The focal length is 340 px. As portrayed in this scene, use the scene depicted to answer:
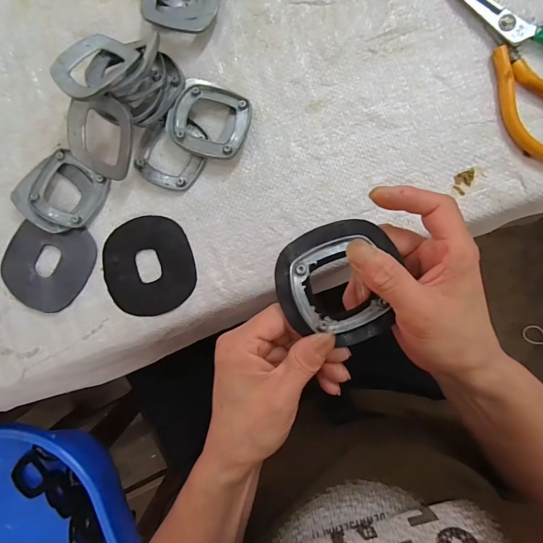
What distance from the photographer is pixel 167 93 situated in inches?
10.71

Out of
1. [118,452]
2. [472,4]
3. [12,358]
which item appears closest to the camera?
[472,4]

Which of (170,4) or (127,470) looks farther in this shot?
(127,470)

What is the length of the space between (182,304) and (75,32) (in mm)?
262

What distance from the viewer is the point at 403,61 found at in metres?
0.276

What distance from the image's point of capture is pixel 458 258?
0.196 m

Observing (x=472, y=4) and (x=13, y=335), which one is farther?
(x=13, y=335)

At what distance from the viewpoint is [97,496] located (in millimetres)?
402

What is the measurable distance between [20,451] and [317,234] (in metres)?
0.631

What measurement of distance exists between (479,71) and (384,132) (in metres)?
0.087

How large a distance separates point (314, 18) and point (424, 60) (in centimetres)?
9.7

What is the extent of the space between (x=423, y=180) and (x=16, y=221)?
349mm

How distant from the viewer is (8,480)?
55.9 cm

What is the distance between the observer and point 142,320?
0.289 metres

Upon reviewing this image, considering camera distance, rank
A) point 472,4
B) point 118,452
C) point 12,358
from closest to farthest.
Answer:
point 472,4 < point 12,358 < point 118,452

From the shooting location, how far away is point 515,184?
272 millimetres

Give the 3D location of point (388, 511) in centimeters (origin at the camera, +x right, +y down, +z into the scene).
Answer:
(7.9, 16.3, 23.9)

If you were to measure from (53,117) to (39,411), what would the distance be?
955mm

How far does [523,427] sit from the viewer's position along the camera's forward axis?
22.7 cm

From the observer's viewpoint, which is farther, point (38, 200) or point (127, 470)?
point (127, 470)

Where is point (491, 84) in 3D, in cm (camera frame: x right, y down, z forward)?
(17.4, -14.9, 27.1)

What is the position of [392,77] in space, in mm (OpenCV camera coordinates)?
(99, -160, 277)

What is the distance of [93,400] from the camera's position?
101.4 centimetres
